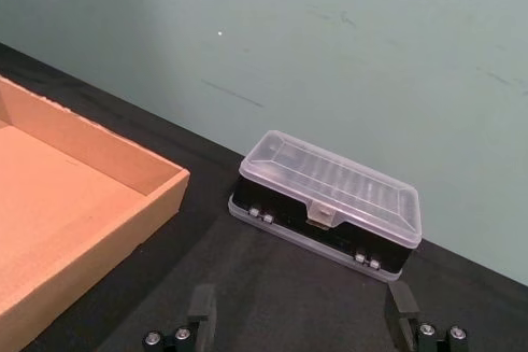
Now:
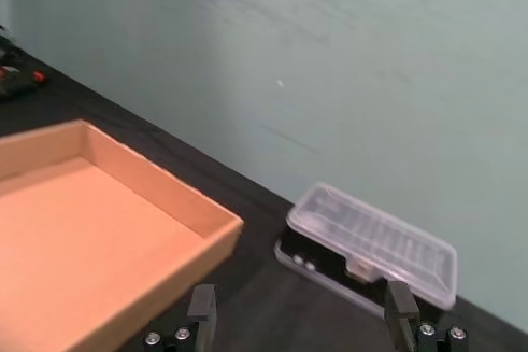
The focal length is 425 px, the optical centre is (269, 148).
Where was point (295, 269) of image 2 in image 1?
[250, 222]
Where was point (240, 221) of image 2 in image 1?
[187, 173]
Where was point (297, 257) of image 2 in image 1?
[252, 209]
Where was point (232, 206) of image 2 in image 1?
[177, 159]
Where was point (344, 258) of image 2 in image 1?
[304, 205]
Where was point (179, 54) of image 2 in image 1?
[105, 7]
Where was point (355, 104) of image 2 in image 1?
[301, 53]
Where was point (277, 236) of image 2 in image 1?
[229, 189]
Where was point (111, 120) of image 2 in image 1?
[28, 74]
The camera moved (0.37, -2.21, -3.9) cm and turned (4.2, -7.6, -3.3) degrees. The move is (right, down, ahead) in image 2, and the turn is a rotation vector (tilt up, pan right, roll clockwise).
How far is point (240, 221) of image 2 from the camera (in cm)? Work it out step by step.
Match in image 1: (187, 173)
Lens distortion: small
Without the rotation = (187, 173) rotated by (-4.2, 7.6, 3.3) degrees = (242, 201)
Shift in y = 201 - 221 = -20 px
Pixels from centre = 201 - 148 = 53 px
Depth = (focal length * move down - pixels from centre * move ahead) / shift = (425 * (-2.21) - 53 * (-3.9)) / (-20) = (-939.25 - (-206.7)) / (-20) = -732.55 / (-20) = 36.6 cm
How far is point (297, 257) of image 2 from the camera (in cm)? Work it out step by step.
Match in image 1: (252, 209)
Lens distortion: small
Without the rotation = (252, 209) rotated by (-4.2, 7.6, 3.3) degrees = (304, 242)
Shift in y = 242 - 257 = -15 px
Pixels from centre = 242 - 148 = 94 px
Depth = (focal length * move down - pixels from centre * move ahead) / shift = (425 * (-2.21) - 94 * (-3.9)) / (-15) = (-939.25 - (-366.6)) / (-15) = -572.65 / (-15) = 38.2 cm
